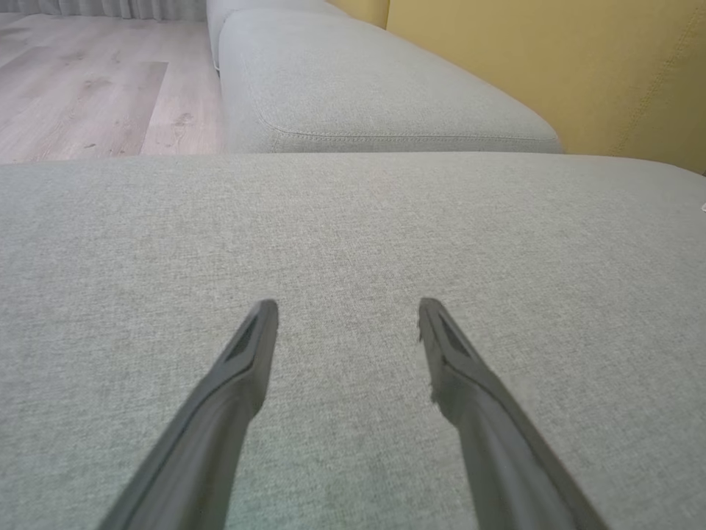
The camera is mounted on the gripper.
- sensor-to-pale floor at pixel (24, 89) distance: 54.8 inches
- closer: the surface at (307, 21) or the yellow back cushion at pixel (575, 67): the yellow back cushion at pixel (575, 67)
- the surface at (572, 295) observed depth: 8.2 inches
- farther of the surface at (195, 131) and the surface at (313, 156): the surface at (195, 131)
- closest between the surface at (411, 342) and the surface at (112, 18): the surface at (411, 342)
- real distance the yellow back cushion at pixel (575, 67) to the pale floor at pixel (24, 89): 75.3 inches
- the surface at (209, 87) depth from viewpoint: 65.0 inches
